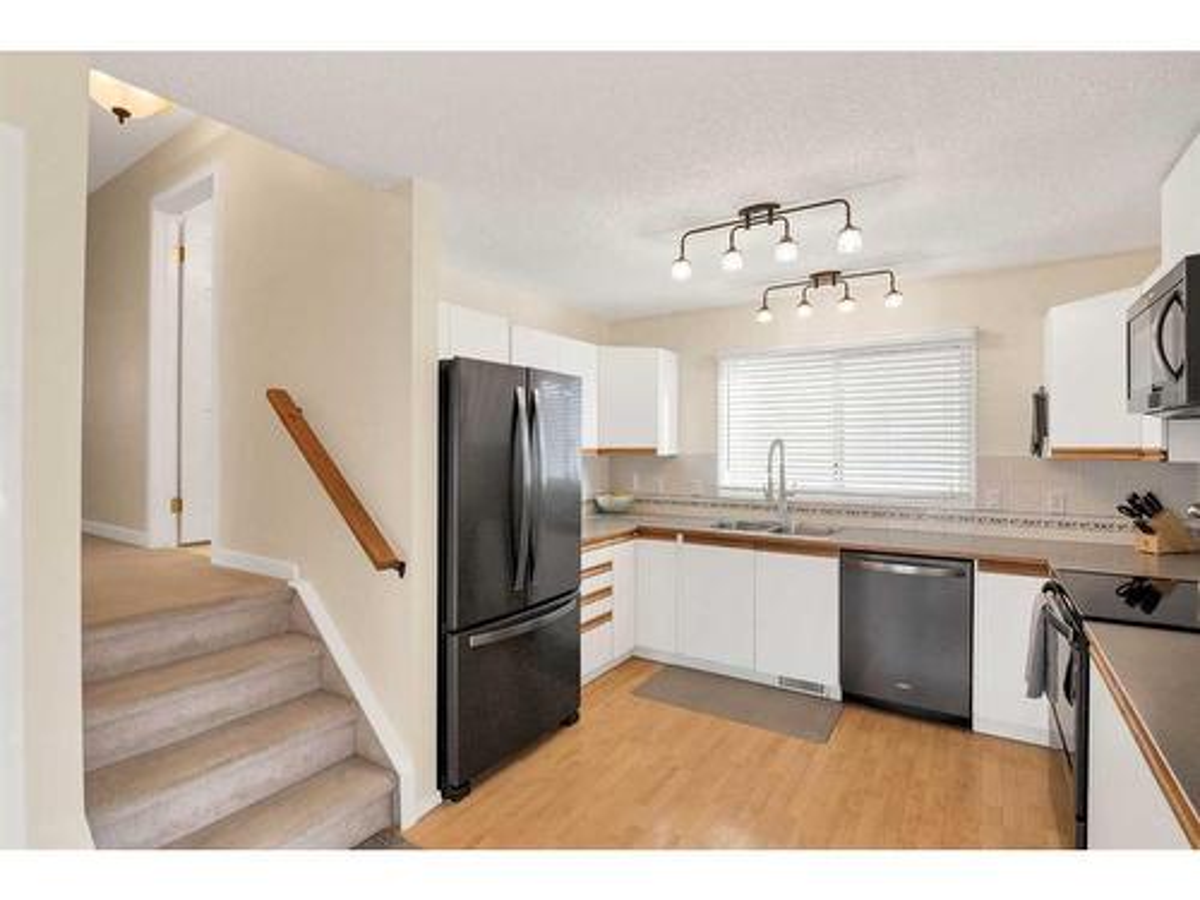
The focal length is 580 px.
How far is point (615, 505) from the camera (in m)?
4.383
